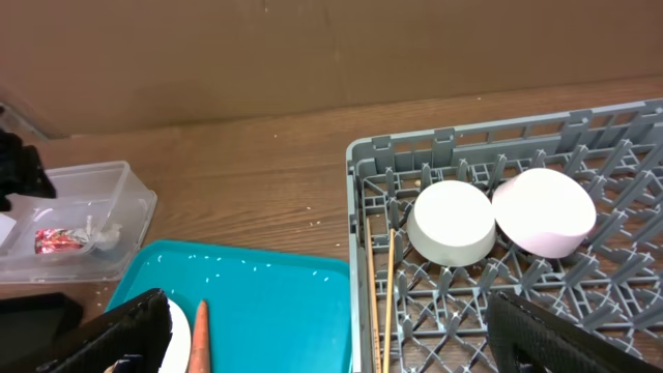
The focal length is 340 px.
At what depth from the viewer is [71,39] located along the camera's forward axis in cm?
65.5

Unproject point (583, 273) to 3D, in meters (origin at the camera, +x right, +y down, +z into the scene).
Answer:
(0.298, 0.103, 0.389)

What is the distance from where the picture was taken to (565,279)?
427mm

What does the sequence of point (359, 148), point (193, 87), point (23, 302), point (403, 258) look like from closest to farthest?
point (403, 258), point (359, 148), point (23, 302), point (193, 87)

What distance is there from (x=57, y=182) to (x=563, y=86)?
1011mm

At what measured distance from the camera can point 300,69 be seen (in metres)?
0.67

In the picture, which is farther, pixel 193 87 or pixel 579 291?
pixel 193 87

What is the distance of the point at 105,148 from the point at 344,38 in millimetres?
648

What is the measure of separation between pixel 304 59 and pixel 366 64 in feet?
0.39

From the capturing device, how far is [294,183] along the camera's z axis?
0.64m

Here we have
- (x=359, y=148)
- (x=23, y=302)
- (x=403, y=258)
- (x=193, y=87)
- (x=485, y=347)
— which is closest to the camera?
(x=485, y=347)

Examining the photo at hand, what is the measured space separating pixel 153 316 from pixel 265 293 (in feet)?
1.49

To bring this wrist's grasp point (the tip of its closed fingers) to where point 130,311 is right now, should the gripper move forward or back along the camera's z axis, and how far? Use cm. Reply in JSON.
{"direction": "back", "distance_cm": 1.8}

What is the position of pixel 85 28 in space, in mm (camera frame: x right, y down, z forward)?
(-463, -298, 633)

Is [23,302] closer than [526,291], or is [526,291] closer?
[526,291]

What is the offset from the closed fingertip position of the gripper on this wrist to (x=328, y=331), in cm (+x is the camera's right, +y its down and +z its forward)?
(0.1, 16.8, 37.1)

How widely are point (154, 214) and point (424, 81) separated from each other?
1.958ft

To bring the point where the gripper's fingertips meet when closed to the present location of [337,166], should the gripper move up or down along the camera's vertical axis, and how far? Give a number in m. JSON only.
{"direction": "up", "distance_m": 0.071}

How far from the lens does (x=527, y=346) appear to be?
0.08 m

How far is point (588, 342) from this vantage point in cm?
6.3

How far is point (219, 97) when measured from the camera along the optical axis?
742 mm

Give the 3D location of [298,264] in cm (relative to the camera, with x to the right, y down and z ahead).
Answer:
(-4.7, 12.6, 53.1)

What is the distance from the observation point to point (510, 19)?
1.811 feet

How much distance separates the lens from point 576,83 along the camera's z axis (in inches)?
25.13

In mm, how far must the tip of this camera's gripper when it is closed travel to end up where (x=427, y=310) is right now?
392

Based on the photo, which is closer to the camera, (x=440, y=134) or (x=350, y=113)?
(x=440, y=134)

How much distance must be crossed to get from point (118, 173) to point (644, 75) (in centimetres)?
99.4
